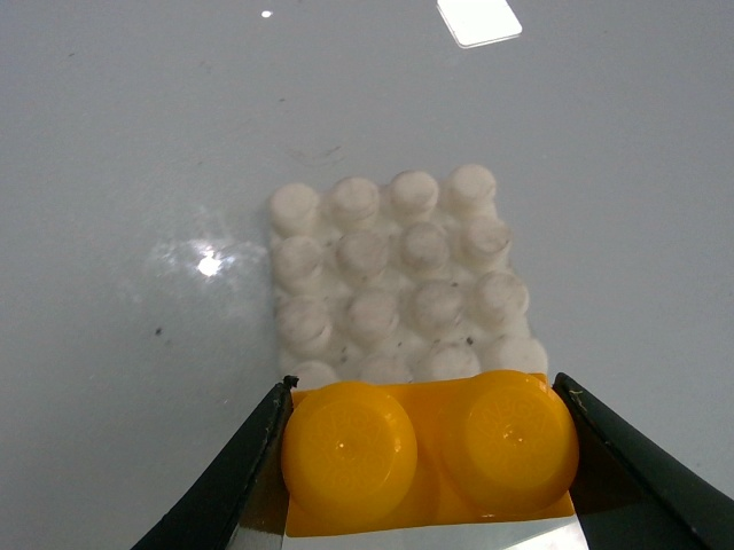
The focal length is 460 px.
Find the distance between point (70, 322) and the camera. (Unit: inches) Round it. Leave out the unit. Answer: 9
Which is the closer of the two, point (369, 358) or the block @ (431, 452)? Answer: block @ (431, 452)
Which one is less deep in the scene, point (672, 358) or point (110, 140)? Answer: point (672, 358)
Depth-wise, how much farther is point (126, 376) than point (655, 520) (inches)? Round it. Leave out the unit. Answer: 6
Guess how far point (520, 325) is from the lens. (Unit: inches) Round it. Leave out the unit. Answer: 8
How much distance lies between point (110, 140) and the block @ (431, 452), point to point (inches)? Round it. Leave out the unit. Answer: 11
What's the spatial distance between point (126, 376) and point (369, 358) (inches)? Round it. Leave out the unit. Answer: 5
